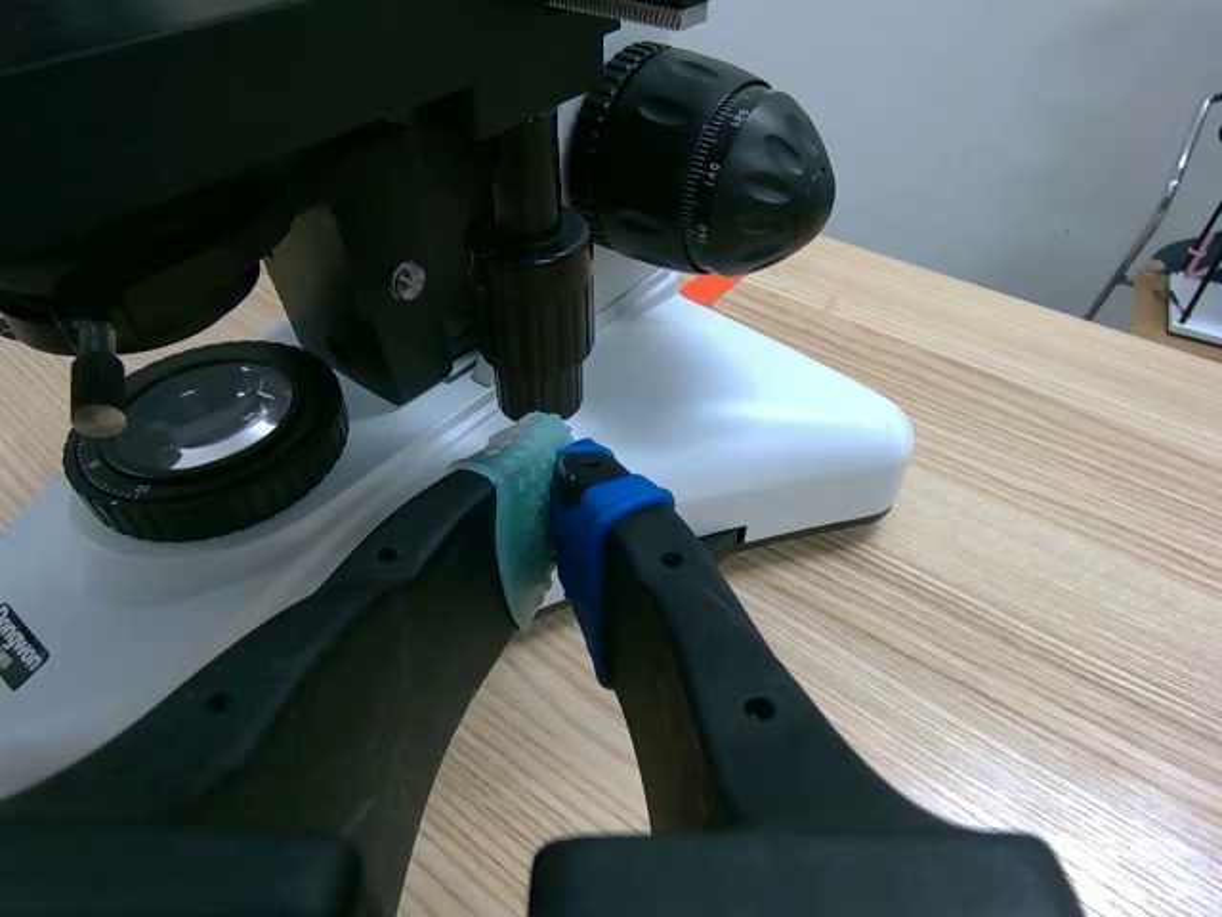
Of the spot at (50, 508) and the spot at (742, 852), the spot at (742, 852) is higher.
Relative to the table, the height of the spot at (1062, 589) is 0.00 metres.
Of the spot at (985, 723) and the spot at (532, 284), the spot at (985, 723) is lower.
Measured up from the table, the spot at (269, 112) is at 0.17 metres.
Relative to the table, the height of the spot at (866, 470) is 0.03 metres.
